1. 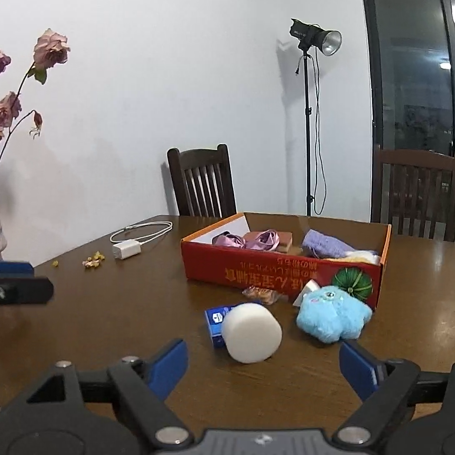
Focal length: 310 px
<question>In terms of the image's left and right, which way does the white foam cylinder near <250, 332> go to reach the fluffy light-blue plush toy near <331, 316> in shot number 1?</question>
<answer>Right</answer>
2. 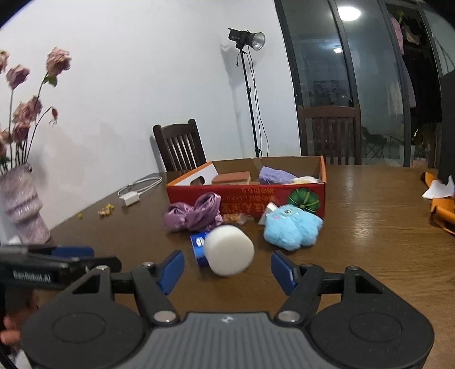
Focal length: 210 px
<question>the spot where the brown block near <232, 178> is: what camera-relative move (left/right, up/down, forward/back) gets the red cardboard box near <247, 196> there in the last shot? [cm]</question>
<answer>Left: 2.5 cm / up: 5.5 cm / forward: 17.9 cm</answer>
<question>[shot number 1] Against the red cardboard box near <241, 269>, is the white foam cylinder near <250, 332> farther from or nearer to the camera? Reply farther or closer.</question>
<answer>Closer</answer>
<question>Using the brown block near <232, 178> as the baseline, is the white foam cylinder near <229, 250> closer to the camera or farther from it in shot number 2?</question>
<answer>Closer</answer>
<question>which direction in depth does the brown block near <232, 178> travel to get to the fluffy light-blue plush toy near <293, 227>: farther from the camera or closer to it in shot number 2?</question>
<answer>Closer</answer>
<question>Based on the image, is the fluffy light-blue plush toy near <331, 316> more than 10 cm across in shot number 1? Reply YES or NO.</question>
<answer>NO</answer>
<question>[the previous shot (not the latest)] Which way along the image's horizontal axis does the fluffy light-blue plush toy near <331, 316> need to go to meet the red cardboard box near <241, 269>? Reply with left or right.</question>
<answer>Left</answer>
